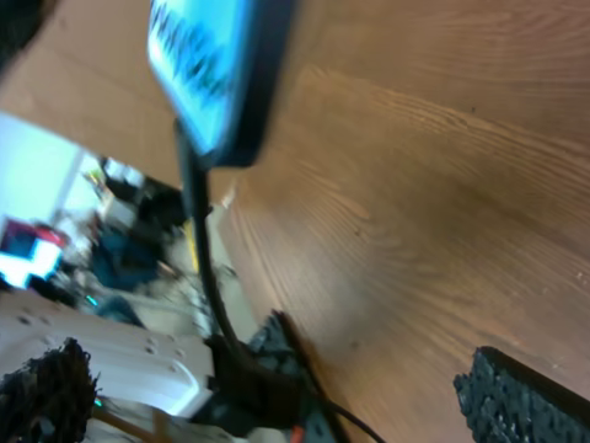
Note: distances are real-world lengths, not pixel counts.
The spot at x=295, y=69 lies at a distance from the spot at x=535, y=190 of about 66.0 cm.
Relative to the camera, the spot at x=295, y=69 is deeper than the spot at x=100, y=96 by 15.3 cm.
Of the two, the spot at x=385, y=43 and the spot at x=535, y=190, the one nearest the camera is the spot at x=535, y=190.
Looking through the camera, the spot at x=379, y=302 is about 46.8 cm away.
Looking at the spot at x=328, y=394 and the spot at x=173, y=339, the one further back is the spot at x=328, y=394.
